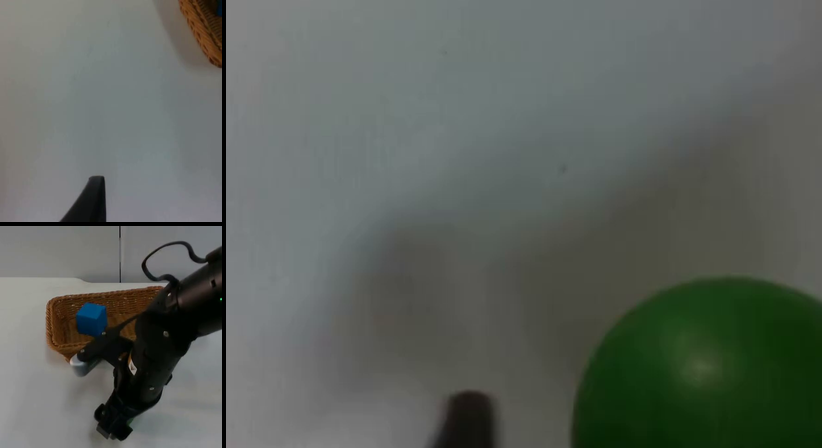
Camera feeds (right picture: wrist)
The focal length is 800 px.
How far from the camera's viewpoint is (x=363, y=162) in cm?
12.6

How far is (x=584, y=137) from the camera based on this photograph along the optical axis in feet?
0.423

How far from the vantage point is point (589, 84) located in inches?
5.05

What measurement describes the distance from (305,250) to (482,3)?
48 millimetres

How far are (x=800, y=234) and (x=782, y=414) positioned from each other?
0.122 ft

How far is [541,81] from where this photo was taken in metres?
0.128

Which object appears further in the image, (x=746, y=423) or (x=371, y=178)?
(x=371, y=178)

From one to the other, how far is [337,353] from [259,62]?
0.157ft

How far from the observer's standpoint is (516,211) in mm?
129

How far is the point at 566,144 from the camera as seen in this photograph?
0.129 metres

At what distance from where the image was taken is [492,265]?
0.130 metres

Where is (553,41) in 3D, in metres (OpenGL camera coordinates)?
(0.005, 0.029, -0.127)

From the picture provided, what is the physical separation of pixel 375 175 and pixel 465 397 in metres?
0.038

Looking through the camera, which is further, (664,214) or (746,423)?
(664,214)

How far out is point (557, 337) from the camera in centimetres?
13.2

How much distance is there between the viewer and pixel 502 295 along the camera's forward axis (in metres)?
0.130

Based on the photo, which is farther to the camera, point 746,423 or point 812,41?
point 812,41

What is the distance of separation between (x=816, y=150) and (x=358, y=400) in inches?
3.30

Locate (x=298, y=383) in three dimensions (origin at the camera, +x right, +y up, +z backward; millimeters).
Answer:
(-36, -26, -128)

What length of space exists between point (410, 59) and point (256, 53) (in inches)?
0.94

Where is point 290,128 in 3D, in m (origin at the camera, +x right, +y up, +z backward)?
(-0.037, 0.015, -0.125)
